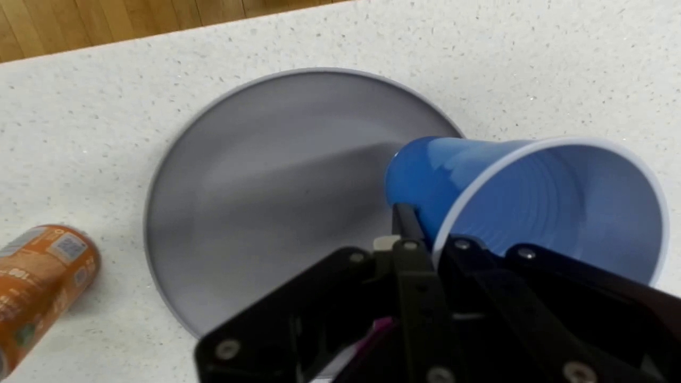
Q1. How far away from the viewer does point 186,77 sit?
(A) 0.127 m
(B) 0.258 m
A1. B

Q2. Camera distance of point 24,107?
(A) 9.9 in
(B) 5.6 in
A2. A

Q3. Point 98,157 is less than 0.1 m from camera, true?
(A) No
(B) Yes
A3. A

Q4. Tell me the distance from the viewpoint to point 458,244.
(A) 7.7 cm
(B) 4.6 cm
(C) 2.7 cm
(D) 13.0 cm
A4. D

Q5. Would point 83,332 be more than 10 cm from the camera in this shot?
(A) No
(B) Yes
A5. B

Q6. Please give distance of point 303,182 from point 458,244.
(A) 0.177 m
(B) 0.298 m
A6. A

